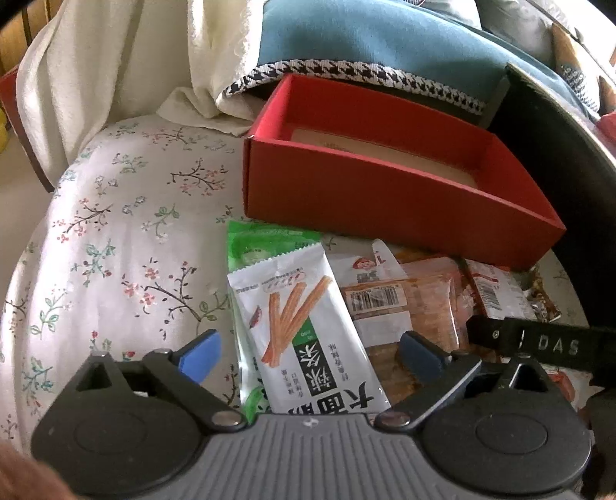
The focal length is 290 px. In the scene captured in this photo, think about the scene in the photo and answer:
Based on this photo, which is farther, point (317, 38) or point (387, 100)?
point (387, 100)

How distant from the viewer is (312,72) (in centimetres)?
26.6

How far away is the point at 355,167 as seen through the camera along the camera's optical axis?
0.559ft

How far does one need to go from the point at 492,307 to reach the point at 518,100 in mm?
327

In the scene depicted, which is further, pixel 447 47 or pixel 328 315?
pixel 447 47

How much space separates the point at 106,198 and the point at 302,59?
0.244 m

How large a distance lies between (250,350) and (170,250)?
0.101 metres

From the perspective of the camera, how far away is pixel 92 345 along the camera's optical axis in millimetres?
153

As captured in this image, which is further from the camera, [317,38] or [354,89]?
[354,89]

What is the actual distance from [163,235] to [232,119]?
0.540 ft

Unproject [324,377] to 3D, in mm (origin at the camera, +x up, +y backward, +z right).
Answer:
(-60, -148, 9)

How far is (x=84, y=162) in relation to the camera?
0.714 ft

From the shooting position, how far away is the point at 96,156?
225mm

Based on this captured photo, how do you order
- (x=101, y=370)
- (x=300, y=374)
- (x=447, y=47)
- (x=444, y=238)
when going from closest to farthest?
(x=101, y=370)
(x=300, y=374)
(x=444, y=238)
(x=447, y=47)

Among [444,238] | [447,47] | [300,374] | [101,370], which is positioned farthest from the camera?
[447,47]

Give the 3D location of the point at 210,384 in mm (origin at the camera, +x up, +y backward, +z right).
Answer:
(-73, -162, -61)

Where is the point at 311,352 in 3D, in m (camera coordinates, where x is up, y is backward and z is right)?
(-0.048, -0.156, 0.002)

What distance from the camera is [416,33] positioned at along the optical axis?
0.776ft

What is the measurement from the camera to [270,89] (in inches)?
11.75

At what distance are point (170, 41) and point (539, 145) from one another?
465 mm

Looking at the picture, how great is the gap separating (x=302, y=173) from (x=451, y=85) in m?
0.293

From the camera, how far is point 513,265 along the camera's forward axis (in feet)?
0.798

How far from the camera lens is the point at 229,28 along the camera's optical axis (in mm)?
187
